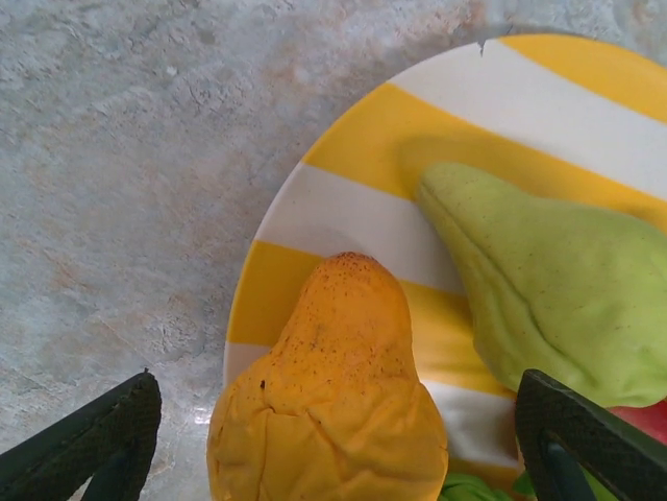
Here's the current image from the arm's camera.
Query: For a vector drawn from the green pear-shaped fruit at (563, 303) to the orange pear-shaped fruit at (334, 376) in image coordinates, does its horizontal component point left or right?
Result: left
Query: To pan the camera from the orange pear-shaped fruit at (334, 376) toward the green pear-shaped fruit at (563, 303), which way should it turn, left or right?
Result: right
